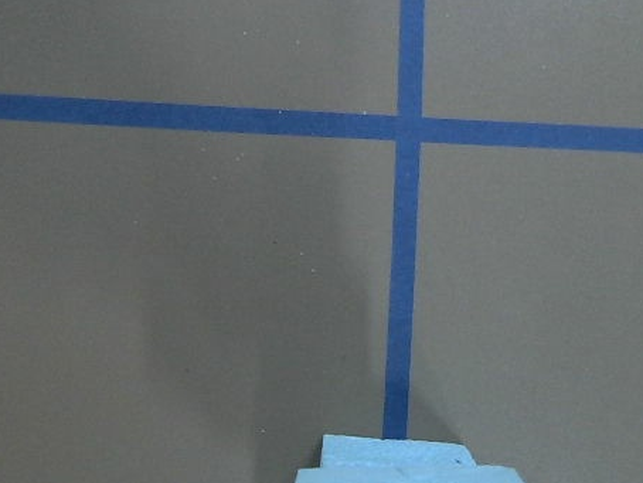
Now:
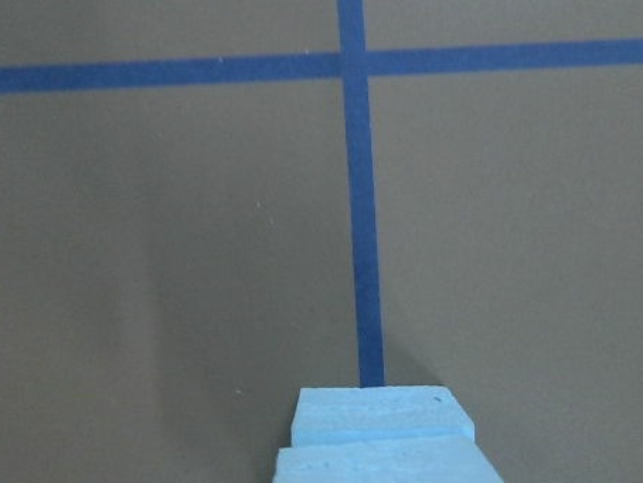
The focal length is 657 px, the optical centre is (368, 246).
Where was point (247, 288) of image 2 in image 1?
[283, 334]
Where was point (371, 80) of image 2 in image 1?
[424, 145]
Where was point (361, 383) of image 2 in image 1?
[384, 435]
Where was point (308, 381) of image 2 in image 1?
[331, 428]
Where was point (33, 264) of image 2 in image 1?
[79, 291]
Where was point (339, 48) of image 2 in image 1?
[396, 113]
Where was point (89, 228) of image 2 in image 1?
[137, 262]
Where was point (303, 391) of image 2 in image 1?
[326, 438]
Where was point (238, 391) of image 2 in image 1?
[265, 432]
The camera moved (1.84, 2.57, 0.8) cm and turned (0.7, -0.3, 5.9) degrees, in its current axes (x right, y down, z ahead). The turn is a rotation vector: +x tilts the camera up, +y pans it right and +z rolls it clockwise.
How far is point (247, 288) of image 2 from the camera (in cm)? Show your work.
Same point in image 1: (283, 334)
Lens distortion: small
Corrected for the turn = (283, 334) rotated by (-0.7, 0.3, -5.9) degrees = (296, 350)
Parallax in y = 350 − 288 = 62 px
Pixels from centre = 350 − 246 = 104 px
Depth = (focal length × move down − pixels from centre × move ahead) / parallax = (657 × 2.57 − 104 × 0.8) / 62 = (1688.49 − 83.2) / 62 = 1605.29 / 62 = 25.9 cm
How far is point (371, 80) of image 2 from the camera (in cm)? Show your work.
Same point in image 1: (424, 145)
Lens distortion: small
Corrected for the turn = (424, 145) rotated by (-0.7, 0.3, -5.9) degrees = (417, 148)
Parallax in y = 148 − 80 = 68 px
Pixels from centre = 148 − 246 = -98 px
Depth = (focal length × move down − pixels from centre × move ahead) / parallax = (657 × 2.57 − (-98) × 0.8) / 68 = (1688.49 − (-78.4)) / 68 = 1766.89 / 68 = 26.0 cm
